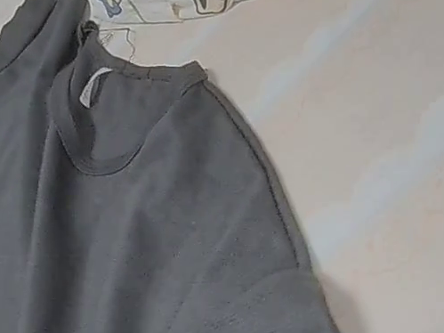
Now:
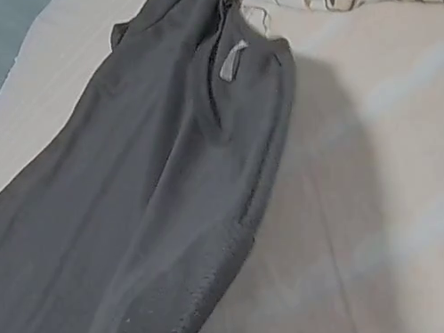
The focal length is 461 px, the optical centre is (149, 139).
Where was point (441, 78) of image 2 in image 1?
[337, 52]
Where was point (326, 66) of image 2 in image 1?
[205, 71]
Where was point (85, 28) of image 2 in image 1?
out of view
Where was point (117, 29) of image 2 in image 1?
out of view
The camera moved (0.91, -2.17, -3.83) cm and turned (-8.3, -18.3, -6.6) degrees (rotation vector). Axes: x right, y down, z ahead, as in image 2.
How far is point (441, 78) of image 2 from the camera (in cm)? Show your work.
Match in image 1: (337, 52)
Lens distortion: too large to triangulate
Estimated depth ≈ 18.5 cm
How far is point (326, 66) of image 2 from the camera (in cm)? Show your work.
Match in image 1: (205, 71)
Lens distortion: too large to triangulate
Estimated depth ≈ 25.2 cm
